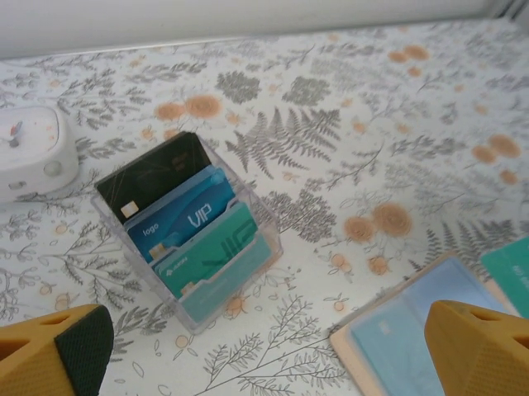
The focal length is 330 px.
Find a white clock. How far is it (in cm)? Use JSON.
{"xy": [39, 160], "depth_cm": 27.2}
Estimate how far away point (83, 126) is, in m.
0.356
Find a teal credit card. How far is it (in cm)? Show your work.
Location: (221, 241)
Endpoints: (165, 283), (253, 218)
Size in pixels = √((253 − 165)² + (283 − 218)²) = 109 px
Real size ≈ 8.6 cm
Distance from the camera = focal length × real size ÷ size in pixels = 330 × 8.6 ÷ 109 = 26.0 cm
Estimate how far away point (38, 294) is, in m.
0.258
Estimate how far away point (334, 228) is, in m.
0.322
